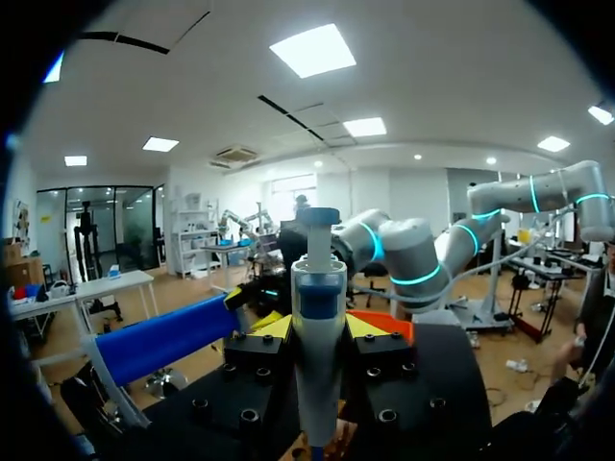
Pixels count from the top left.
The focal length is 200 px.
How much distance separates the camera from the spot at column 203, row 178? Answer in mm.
4389 mm
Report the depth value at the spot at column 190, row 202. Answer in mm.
3970 mm
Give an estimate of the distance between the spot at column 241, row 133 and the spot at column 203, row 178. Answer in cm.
228.1 cm
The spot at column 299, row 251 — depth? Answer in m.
0.294 m
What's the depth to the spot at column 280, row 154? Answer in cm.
413.2 cm
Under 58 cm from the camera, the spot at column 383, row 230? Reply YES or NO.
YES
